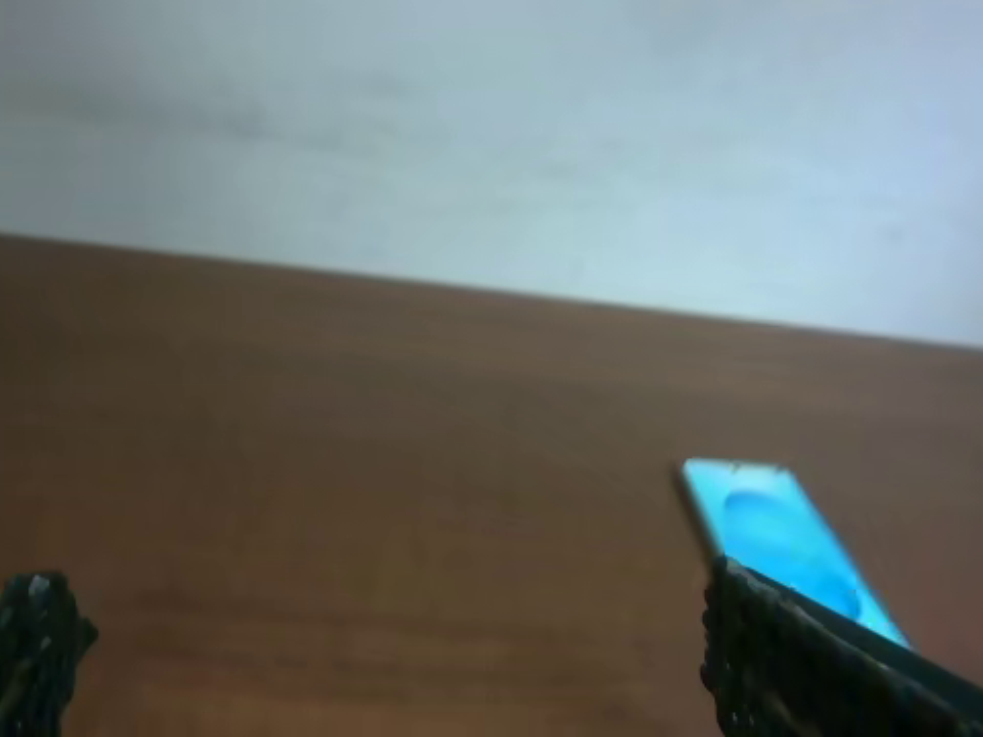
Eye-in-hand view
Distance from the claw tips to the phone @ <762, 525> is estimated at 14 in.
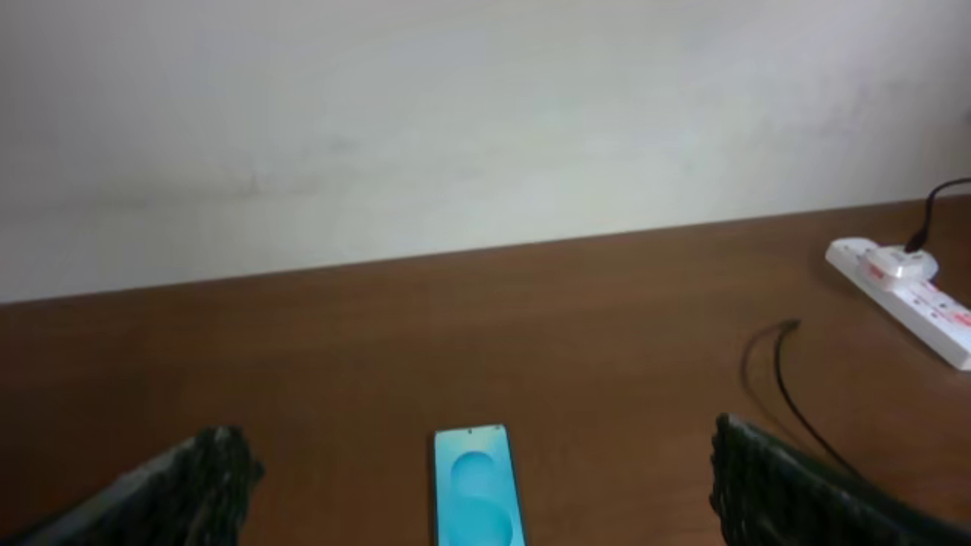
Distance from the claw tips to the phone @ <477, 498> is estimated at 14 in.
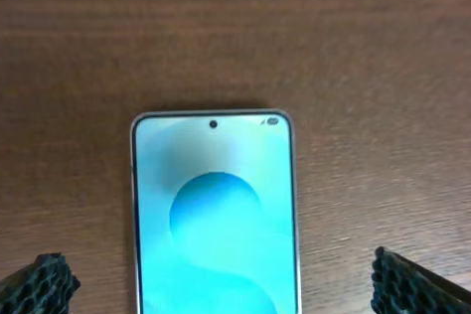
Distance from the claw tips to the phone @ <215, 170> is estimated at 2 in.
